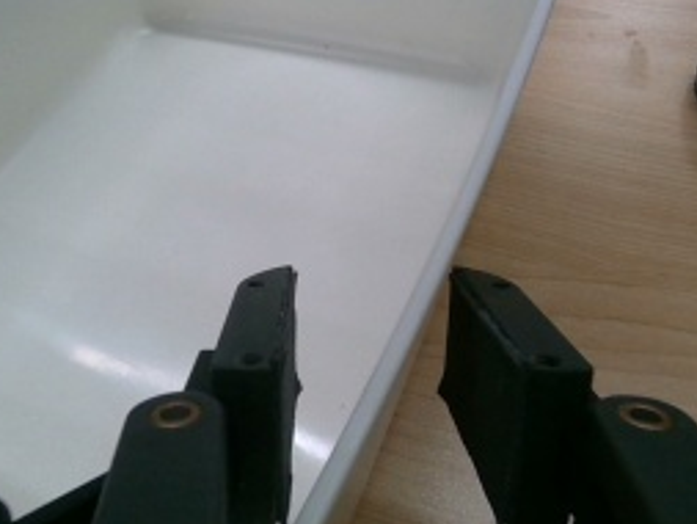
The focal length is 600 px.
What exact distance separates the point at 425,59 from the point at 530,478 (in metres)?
0.213

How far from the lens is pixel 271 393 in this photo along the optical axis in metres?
0.075

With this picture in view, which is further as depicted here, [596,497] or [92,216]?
[92,216]

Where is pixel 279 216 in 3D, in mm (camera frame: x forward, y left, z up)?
(215, 25, 16)

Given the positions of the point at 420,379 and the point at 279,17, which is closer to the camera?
the point at 420,379

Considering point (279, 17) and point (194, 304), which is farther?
point (279, 17)

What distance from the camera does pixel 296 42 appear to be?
273 millimetres

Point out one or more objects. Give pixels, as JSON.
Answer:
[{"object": "white bin", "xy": [455, 202]}]

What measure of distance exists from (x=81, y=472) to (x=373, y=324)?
94mm

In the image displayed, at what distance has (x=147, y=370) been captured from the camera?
18.1 centimetres

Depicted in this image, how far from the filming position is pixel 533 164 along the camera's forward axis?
8.78 inches

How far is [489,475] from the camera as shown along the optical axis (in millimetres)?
84

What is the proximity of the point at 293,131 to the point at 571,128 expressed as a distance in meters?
0.107

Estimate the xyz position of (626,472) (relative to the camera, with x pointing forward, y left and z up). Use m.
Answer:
(0.062, -0.029, -0.022)

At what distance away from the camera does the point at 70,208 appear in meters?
0.222

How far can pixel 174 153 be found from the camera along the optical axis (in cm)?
23.8

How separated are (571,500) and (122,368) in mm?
144

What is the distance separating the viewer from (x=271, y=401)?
0.248 feet
